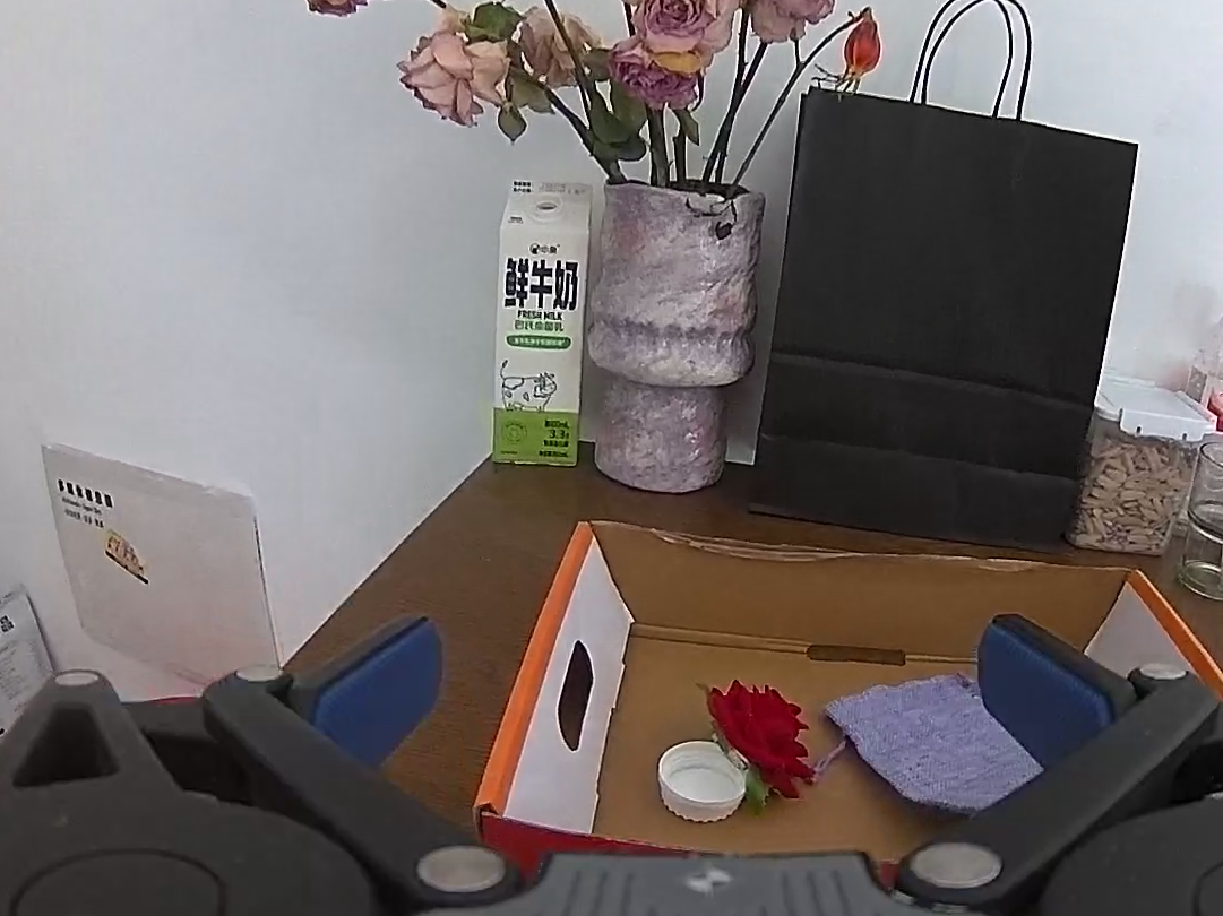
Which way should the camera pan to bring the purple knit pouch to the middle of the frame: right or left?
right
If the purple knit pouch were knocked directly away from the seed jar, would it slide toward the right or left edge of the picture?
left
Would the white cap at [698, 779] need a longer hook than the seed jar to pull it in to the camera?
no
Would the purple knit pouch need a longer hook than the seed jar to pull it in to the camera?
no
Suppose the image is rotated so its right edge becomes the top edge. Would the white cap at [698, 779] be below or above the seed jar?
below
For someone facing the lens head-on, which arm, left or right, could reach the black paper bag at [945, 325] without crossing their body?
left
